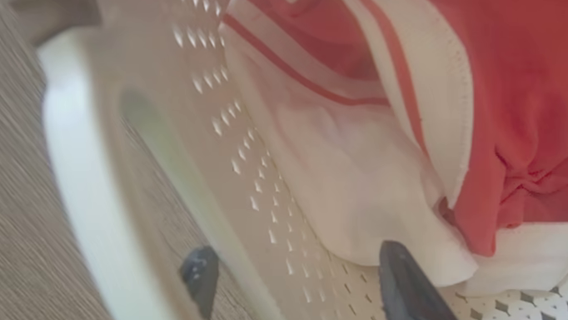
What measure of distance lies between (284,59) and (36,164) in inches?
6.52

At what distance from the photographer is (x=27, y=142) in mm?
229

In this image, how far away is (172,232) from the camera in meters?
0.236

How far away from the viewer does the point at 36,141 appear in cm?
23.0

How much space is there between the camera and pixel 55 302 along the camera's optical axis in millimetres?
253

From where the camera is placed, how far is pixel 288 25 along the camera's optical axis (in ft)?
0.462

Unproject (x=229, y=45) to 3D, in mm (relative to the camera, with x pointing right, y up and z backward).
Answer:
(-19, 40, -149)

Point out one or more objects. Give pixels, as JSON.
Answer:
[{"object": "white cloth", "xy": [361, 199]}, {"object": "white handle", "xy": [104, 248]}]

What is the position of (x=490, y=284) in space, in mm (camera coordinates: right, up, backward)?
(91, -55, -169)

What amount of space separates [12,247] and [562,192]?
29.2 cm

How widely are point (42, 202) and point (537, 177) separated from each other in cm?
25.3

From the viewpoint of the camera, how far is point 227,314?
0.840 feet

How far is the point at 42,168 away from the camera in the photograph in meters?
0.234

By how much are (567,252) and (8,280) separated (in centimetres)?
30.4

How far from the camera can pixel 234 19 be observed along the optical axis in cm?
14.7
